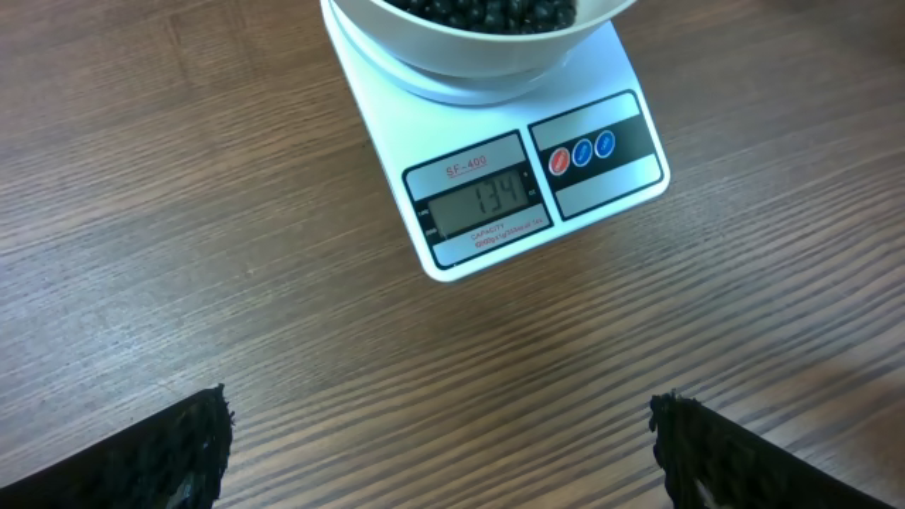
How deep is the white scale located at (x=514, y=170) relative to the fingertips, in the gripper's pointing direction?
Answer:
16.9cm.
Should the hand be moved left or right to match up with the white scale?
Answer:
Right.
sideways + vertical offset from gripper axis to the white bowl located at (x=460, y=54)
Answer:
Right by 0.3cm; up by 6.4cm.
